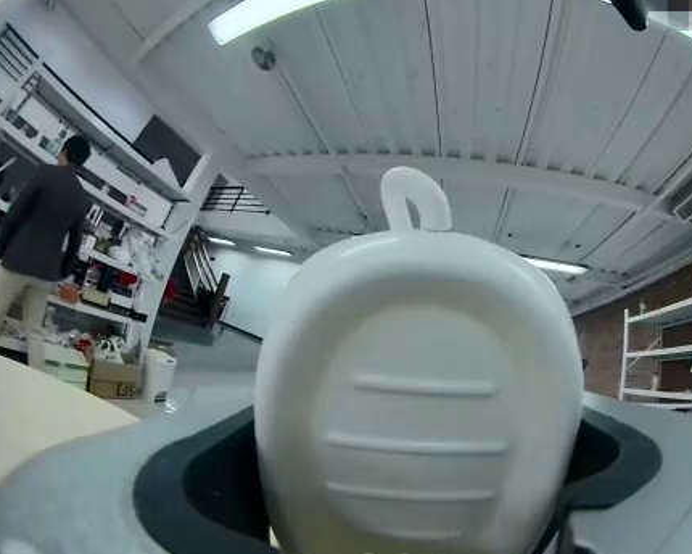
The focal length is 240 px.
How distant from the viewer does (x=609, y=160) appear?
110.7 centimetres

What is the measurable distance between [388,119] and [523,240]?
240.3 centimetres

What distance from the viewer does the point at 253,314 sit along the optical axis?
208.25 inches

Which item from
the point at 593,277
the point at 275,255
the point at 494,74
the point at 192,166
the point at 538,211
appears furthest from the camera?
the point at 275,255

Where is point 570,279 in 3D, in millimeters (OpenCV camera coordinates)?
(3146, 47, 2516)

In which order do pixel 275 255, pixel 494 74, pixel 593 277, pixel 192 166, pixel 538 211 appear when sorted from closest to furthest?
pixel 494 74
pixel 538 211
pixel 593 277
pixel 192 166
pixel 275 255

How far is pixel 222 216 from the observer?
5697mm

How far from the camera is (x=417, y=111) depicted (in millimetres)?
1646

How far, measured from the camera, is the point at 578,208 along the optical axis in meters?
1.742

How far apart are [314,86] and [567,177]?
2.309 meters

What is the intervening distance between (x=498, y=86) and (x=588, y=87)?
0.615 metres

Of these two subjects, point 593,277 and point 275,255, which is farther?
point 275,255

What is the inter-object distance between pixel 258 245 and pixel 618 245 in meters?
6.648

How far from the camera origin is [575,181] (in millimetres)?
1412

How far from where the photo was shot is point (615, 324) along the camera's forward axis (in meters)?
2.294

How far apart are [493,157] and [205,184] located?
10.231 ft

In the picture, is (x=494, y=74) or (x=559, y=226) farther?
(x=559, y=226)

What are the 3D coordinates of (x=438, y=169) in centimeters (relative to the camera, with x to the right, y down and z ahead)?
(80.6, -98.8, 198.1)

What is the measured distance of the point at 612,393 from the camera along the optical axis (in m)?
2.014

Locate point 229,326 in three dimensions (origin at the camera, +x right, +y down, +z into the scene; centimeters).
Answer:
(-255.9, 105.0, 524.7)

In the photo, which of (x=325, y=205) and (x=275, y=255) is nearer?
(x=325, y=205)

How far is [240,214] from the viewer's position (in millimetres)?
5462

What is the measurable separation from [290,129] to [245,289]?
157.01 inches
